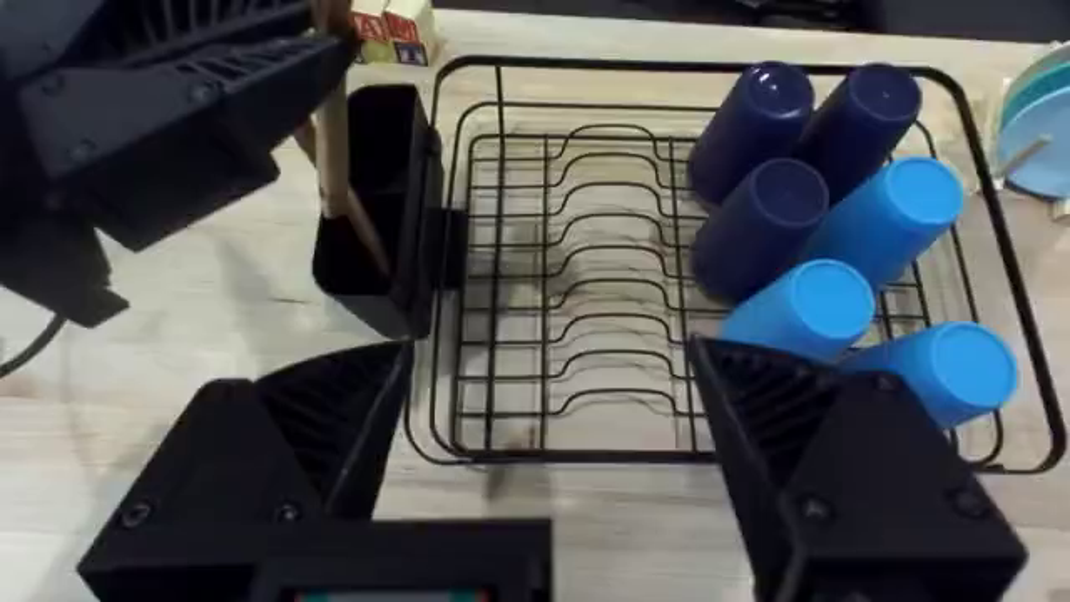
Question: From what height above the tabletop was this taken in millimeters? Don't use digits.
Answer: four hundred sixty-two millimetres

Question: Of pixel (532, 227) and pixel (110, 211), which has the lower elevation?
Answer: pixel (532, 227)

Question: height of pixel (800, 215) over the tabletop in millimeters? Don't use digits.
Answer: one hundred twenty-two millimetres

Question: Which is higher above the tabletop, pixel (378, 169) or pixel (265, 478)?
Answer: pixel (265, 478)

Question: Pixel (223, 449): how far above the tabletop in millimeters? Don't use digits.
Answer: three hundred fifty-five millimetres

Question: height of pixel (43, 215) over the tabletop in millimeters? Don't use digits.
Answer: three hundred twelve millimetres

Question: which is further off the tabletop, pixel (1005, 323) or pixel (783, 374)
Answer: pixel (783, 374)

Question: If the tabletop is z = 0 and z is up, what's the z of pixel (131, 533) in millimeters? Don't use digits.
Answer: three hundred sixty-six millimetres

